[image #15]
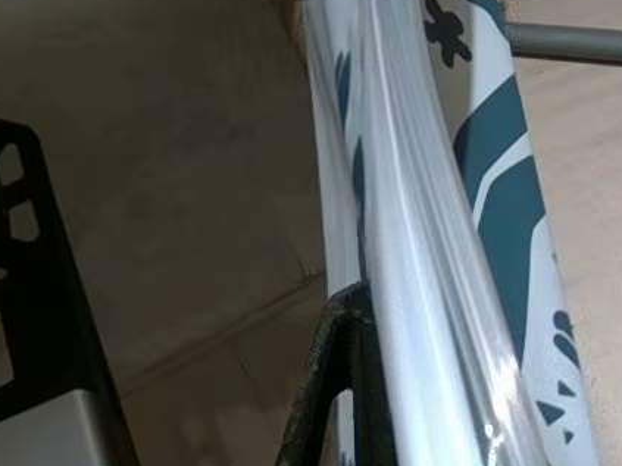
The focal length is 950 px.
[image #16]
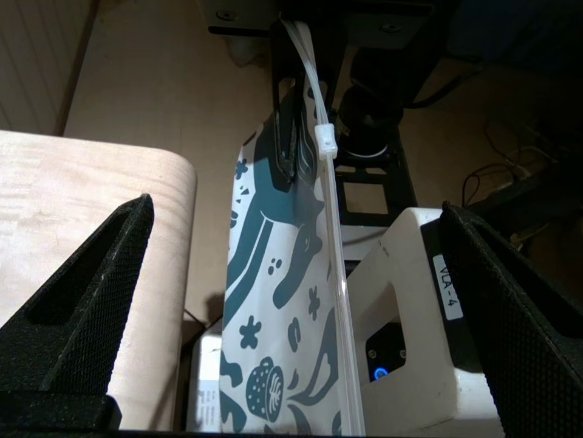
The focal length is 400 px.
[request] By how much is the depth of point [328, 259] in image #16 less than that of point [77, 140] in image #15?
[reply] 4.5 feet.
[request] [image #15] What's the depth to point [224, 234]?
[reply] 4.4 feet.
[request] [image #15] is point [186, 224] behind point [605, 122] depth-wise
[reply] Yes.
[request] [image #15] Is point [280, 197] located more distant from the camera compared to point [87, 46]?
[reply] No.
